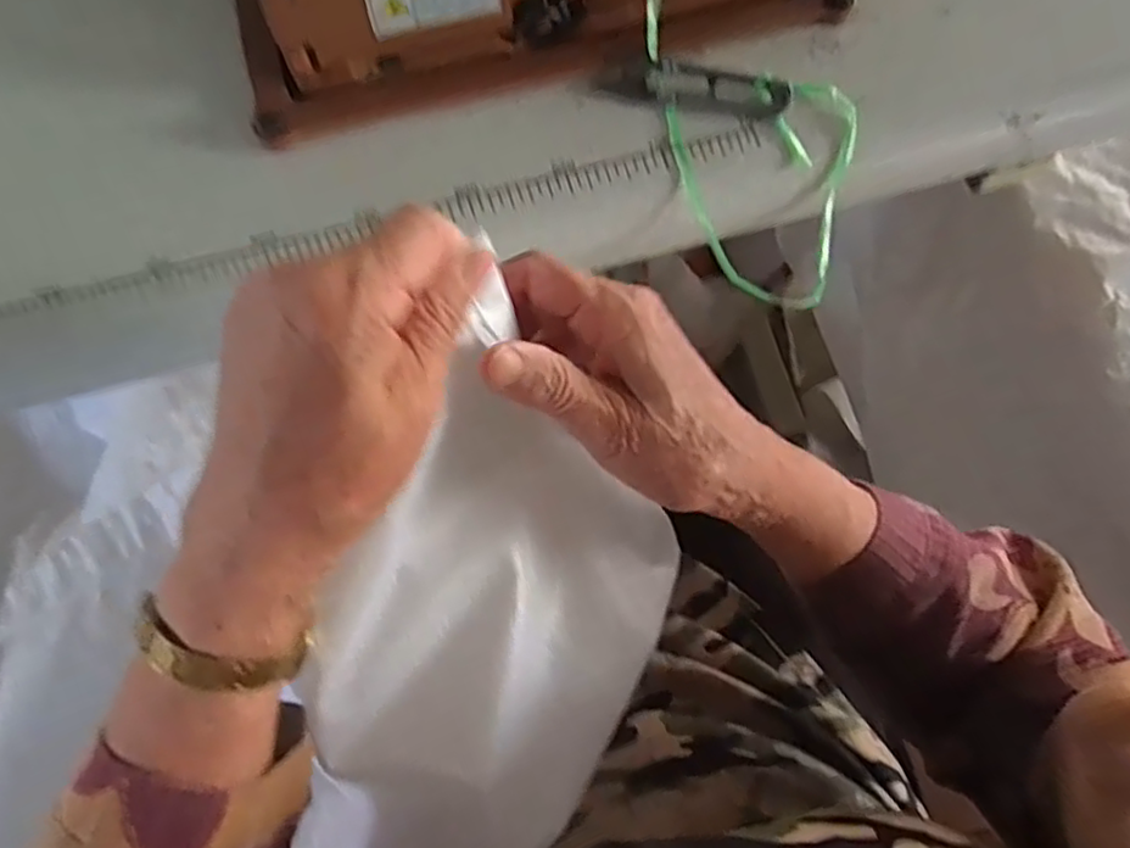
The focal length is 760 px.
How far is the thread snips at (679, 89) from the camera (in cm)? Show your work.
Endpoints: (601, 73), (789, 103)
Real span: about 9.9 cm
Span in pixels = sqrt((789 - 601)^2 + (103 - 73)^2) = 190 px
Distance = focal length * real span / span in pixels = 760 * 9.9 / 190 = 39.6 cm
